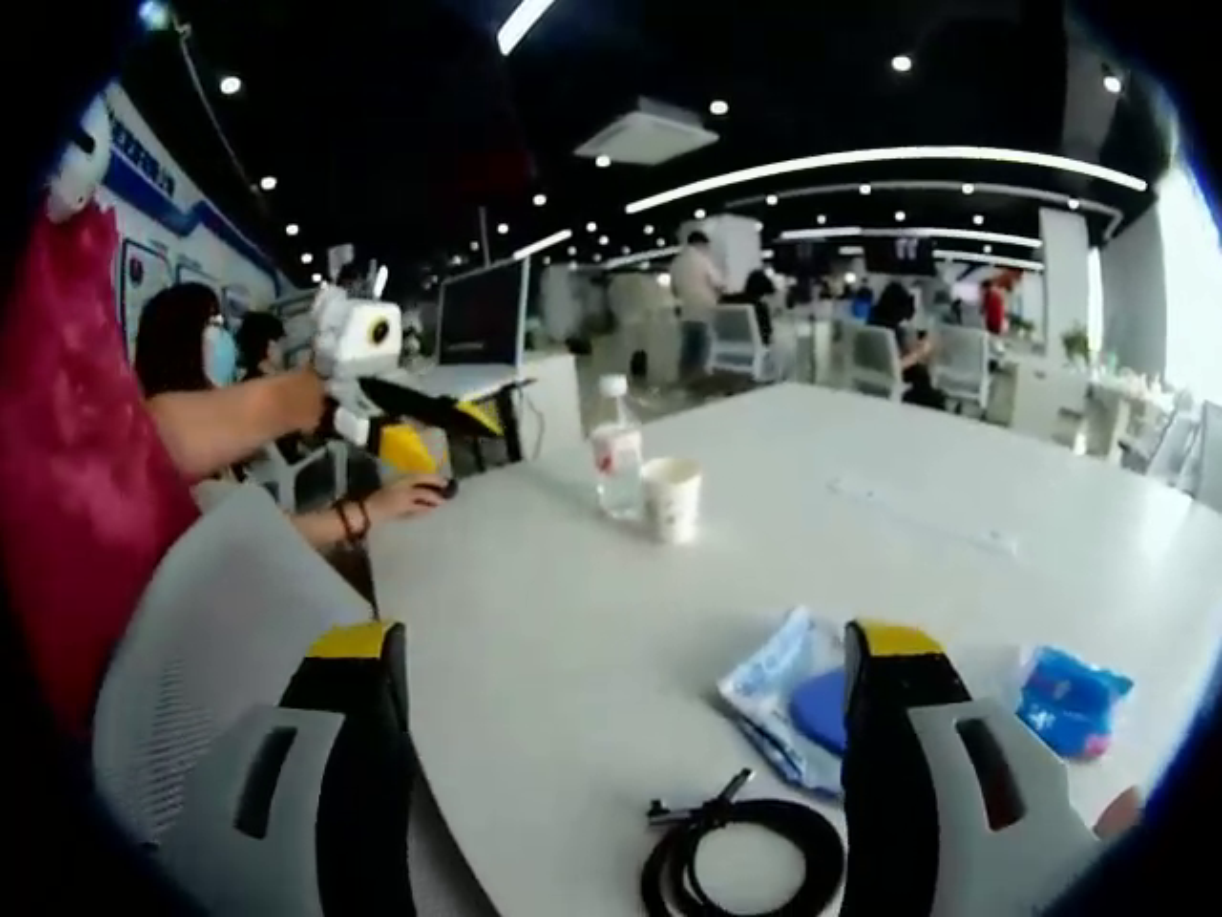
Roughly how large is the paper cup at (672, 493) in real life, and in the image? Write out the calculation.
Real span ≈ 9.7 cm
Edge pixels: (672, 459), (672, 543)
Span in the image = 543 − 459 = 84 px
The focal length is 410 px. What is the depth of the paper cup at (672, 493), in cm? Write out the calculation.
Depth = focal length × real span / span in the image = 410 × 9.7 / 84 = 47.3 cm
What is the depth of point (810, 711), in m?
0.211
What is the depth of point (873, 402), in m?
0.923
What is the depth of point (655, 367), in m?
4.811
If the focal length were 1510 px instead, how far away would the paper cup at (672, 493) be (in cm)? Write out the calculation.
Depth = focal length × real span / span in the image = 1510 × 9.7 / 84 = 174.4 cm
